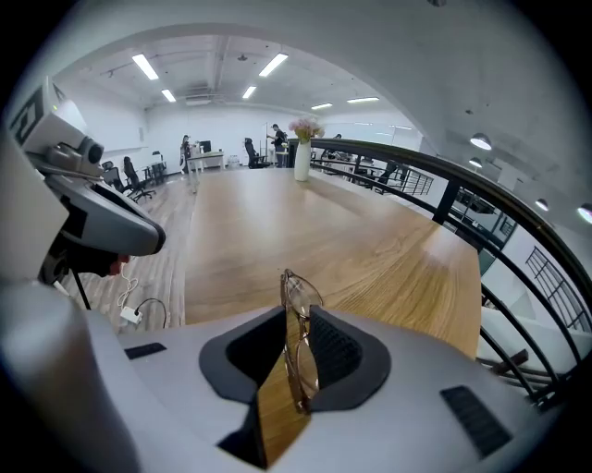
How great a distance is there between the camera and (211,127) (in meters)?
3.934

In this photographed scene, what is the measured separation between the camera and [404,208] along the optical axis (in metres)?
0.506

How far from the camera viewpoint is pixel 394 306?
6.08 inches

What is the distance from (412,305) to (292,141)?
163.0cm

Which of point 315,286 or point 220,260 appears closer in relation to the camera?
point 315,286

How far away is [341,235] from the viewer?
0.285m

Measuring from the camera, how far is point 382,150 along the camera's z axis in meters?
0.617

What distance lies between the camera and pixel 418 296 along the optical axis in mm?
165

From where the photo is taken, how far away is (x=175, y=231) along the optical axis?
60.85 inches

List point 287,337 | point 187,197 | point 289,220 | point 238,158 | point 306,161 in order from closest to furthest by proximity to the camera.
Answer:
point 287,337 < point 289,220 < point 306,161 < point 187,197 < point 238,158

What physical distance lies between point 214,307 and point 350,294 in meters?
0.169

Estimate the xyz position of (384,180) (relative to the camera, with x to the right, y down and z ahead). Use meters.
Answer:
(2.085, -1.360, 2.868)

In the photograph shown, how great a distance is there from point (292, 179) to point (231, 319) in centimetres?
69.2

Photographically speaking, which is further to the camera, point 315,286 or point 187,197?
point 187,197

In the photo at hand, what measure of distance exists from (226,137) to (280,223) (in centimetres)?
610.5

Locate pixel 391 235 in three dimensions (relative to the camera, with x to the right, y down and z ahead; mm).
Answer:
(234, -6, 306)

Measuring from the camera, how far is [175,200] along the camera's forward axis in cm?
237.6
